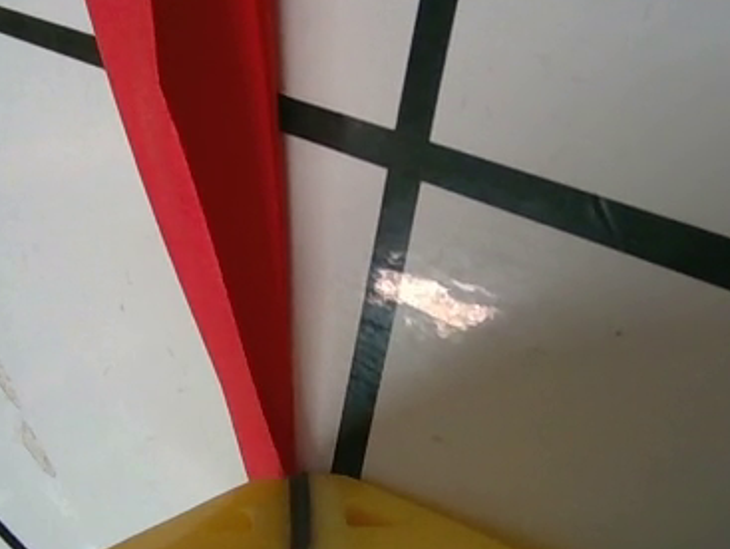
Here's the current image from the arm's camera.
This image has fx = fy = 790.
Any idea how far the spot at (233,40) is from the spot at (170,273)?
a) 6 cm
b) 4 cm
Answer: b)
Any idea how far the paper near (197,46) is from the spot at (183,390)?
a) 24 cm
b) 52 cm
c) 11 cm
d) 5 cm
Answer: d)
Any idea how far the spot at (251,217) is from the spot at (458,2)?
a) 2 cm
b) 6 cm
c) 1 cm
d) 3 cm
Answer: d)
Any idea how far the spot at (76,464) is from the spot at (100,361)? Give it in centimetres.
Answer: 2 cm
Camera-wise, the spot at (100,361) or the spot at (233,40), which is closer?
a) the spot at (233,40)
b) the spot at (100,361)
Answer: a)
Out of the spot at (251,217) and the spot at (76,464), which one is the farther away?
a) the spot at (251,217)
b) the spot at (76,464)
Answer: b)
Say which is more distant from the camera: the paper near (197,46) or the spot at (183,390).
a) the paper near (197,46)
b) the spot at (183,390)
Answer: b)
